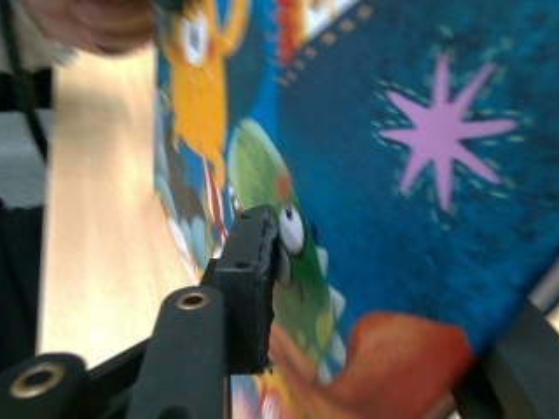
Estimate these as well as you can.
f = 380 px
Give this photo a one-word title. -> Cartoons
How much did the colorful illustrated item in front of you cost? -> I can't tell what it cost from a photo.
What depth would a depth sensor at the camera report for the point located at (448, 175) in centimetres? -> Around 6.7 centimeters.
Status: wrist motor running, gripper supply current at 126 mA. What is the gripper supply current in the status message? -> 126 mA
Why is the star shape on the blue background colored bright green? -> The star shape on the blue background is actually purple, not bright green.
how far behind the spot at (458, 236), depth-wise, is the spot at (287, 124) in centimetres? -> My estimate is 2.0 centimeters.
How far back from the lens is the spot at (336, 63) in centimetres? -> Roughly 7.0 centimeters from the viewpoint.
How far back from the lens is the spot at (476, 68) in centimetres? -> 6.0 centimeters, roughly.
